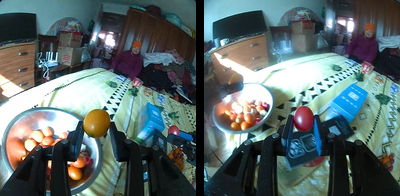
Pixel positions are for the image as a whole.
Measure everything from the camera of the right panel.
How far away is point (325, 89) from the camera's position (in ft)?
1.69

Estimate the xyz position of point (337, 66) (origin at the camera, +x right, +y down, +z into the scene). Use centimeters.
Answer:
(30.7, -27.6, 73.3)

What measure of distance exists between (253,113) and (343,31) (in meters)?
5.01

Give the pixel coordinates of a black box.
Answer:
(334, 131)

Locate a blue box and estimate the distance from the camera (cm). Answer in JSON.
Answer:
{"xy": [348, 101], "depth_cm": 25.7}

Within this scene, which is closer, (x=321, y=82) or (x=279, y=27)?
(x=321, y=82)

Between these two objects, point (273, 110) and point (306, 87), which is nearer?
point (273, 110)

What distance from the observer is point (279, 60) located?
4.243 ft

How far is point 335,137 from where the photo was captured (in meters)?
0.07

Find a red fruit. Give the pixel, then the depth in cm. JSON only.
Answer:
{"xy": [303, 118], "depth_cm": 10.7}

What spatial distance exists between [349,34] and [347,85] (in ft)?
14.38

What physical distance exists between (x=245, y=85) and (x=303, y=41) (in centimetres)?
136.1

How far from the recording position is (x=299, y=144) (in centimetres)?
16.9

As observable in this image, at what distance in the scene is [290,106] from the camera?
411 mm

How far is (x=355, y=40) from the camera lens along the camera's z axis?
44.35 inches

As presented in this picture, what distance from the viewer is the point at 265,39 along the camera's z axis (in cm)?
96.1

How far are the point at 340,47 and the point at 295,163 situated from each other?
4.72 metres

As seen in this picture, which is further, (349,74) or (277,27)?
(277,27)

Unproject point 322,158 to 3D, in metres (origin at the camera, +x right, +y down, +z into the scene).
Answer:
(0.061, 0.179, 0.230)

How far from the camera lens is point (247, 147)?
0.06 meters
